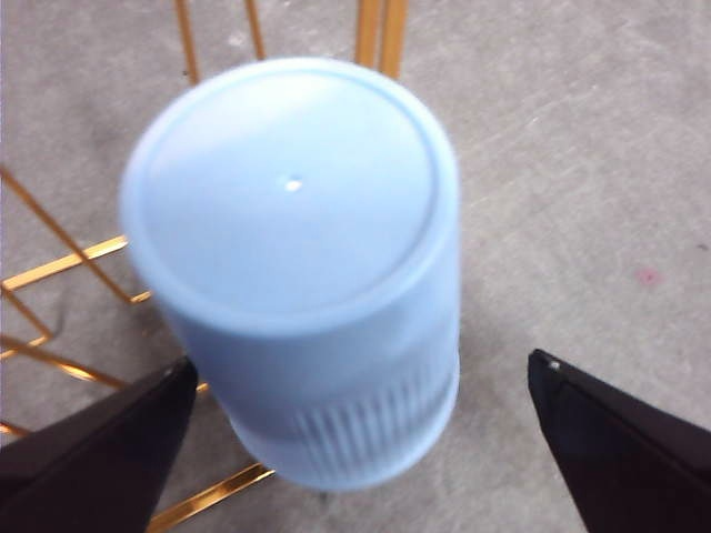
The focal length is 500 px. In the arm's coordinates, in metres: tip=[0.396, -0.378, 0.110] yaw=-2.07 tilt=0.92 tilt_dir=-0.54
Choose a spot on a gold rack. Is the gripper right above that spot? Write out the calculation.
Gold rack: pixel (228, 488)
Where the gripper would land: (363, 369)
Error right in the picture ≈ -0.049 m
Error up in the picture ≈ -0.015 m
Picture right, in the arm's axes = (cos(yaw), sin(yaw)) = (cos(-2.07), sin(-2.07)) = (-0.479, -0.878)
Picture up, in the arm's axes = (-sin(yaw), cos(yaw)) = (0.878, -0.479)
Move = error right × picture right + error up × picture up = -0.049 × (-0.479, -0.878) + (-0.015) × (0.878, -0.479) = (0.010, 0.050) m
Target = tip + move = (0.396, -0.378) + (0.010, 0.050) = (0.406, -0.328) m
Distance to move = √(0.010² + 0.050²) = 0.051 m
Lined up (within 0.02 m)? 0.051 ≥ 0.02, so no
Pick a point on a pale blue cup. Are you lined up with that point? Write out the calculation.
Pale blue cup: pixel (290, 194)
Where the gripper would land: (363, 369)
Error right in the picture ≈ -0.015 m
Error up in the picture ≈ 0.009 m
Picture right, in the arm's axes = (cos(yaw), sin(yaw)) = (cos(-2.07), sin(-2.07)) = (-0.479, -0.878)
Picture up, in the arm's axes = (-sin(yaw), cos(yaw)) = (0.878, -0.479)
Move = error right × picture right + error up × picture up = -0.015 × (-0.479, -0.878) + 0.009 × (0.878, -0.479) = (0.015, 0.009) m
Target = tip + move = (0.396, -0.378) + (0.015, 0.009) = (0.411, -0.369) m
Distance to move = √(0.015² + 0.009²) = 0.017 m
Lined up (within 0.02 m)? 0.017 < 0.02, so yes
